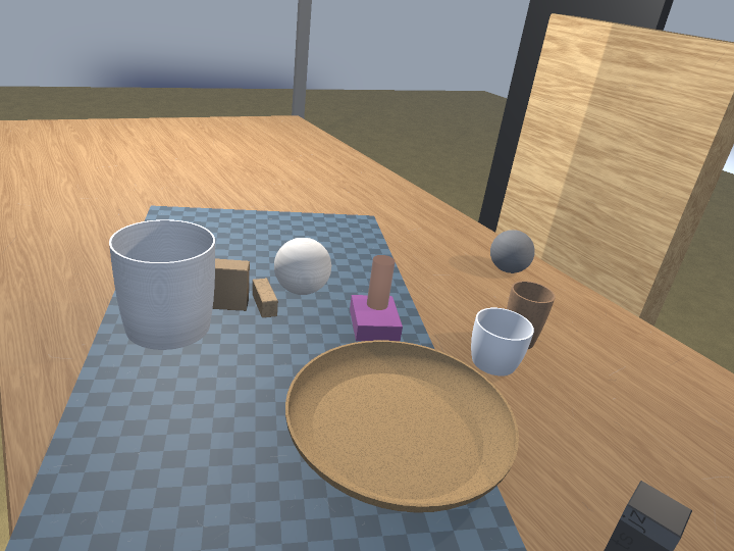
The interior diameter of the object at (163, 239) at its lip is 90 millimeters.
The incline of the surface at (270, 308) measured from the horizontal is 90°.
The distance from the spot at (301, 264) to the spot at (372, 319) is 101 millimeters.
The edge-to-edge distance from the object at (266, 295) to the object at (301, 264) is 10 millimeters.
